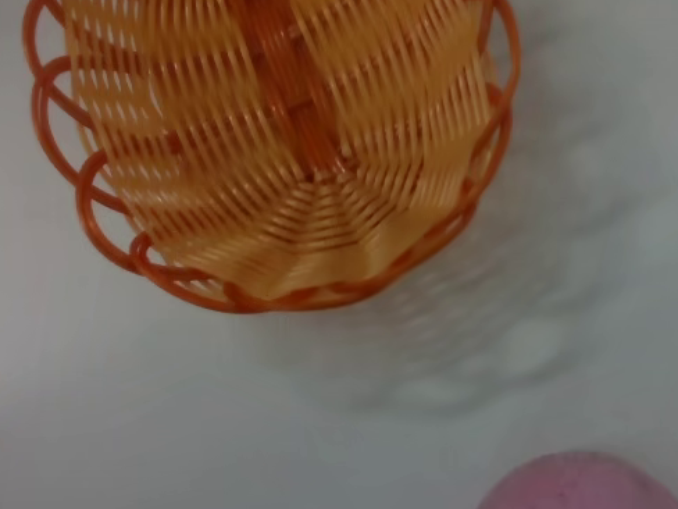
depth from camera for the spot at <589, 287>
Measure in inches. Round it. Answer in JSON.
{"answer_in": 9}
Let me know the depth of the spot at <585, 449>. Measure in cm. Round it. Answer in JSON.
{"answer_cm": 22}
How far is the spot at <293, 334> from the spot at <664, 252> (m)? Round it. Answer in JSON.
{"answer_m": 0.11}
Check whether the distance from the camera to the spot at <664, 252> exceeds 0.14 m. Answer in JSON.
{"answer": true}
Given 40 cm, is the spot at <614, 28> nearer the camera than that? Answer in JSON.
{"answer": true}
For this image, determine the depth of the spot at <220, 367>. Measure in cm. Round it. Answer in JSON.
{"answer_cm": 25}
